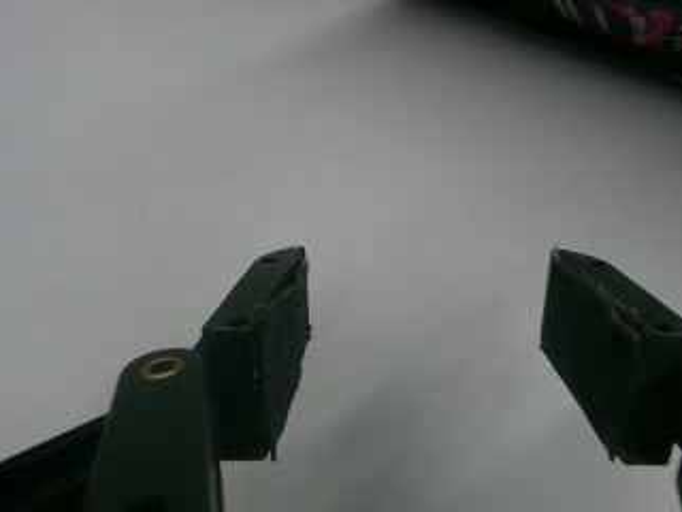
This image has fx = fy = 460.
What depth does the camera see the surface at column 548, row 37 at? Approximately 26.0 centimetres.
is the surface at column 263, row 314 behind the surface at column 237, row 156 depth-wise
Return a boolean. false
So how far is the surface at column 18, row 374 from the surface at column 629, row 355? Just about 14.8 centimetres.
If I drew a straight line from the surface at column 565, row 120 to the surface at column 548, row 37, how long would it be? roughly 8.2 centimetres
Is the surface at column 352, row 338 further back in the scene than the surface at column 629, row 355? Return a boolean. true
